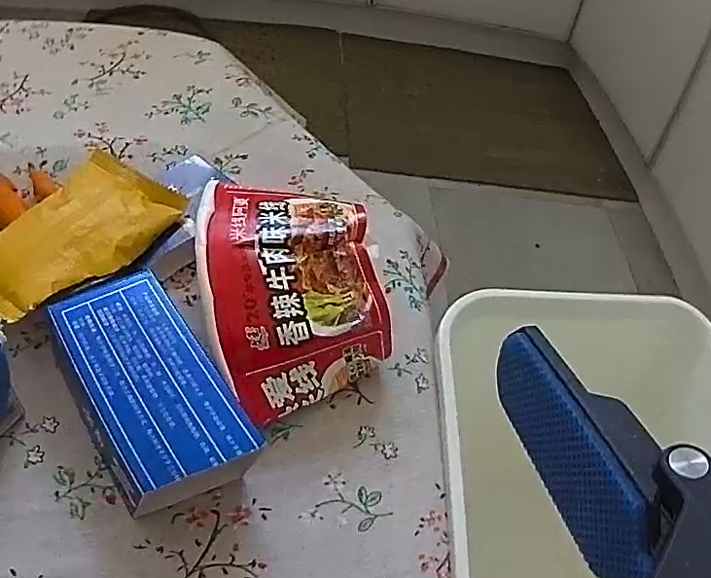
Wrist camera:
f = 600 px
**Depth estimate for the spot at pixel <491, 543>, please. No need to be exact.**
19 in

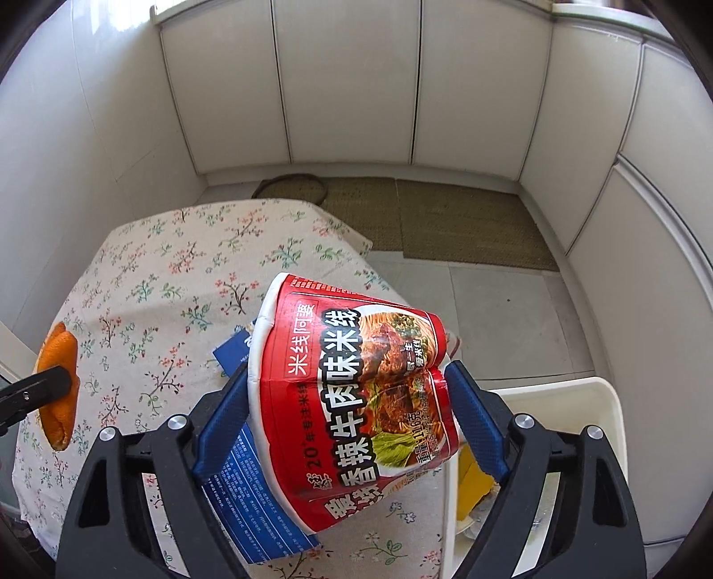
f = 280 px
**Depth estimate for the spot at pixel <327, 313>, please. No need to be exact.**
5 in

